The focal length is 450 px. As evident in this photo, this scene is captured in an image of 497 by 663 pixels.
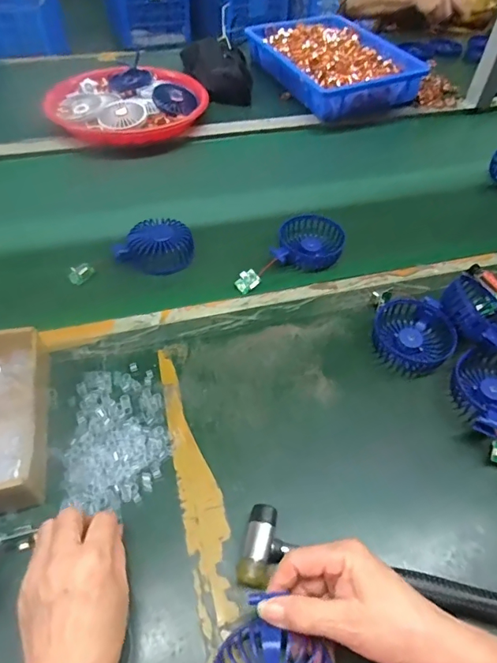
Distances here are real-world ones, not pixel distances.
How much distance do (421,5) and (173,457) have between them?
4.049 feet

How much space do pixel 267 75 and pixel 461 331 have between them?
73.6 centimetres

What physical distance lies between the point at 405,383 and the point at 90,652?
0.38 metres

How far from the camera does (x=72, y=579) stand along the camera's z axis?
303 millimetres

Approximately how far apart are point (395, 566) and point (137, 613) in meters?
0.22

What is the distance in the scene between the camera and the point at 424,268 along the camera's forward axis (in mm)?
608

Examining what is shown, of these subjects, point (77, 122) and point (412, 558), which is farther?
point (77, 122)

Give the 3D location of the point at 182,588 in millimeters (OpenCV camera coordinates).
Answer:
(-54, 209, 370)

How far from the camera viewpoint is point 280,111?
90.9 cm

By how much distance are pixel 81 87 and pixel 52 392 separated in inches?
26.41

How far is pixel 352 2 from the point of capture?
1192mm

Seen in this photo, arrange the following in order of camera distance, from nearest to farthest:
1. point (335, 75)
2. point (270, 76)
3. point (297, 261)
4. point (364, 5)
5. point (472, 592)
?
point (472, 592) → point (297, 261) → point (335, 75) → point (270, 76) → point (364, 5)

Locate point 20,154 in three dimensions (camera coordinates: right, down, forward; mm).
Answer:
(-399, -309, 792)

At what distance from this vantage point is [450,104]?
2.972ft

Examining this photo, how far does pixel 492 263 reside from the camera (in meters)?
0.62

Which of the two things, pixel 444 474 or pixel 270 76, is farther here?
pixel 270 76

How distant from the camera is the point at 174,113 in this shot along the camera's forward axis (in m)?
0.82

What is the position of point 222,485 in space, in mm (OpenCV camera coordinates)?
(-25, 143, 422)

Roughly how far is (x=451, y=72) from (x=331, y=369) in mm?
944

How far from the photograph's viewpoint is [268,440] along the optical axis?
0.45m

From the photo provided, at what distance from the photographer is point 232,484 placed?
422 millimetres

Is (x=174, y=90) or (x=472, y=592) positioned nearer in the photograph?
(x=472, y=592)

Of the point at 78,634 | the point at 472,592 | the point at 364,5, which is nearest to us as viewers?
the point at 78,634
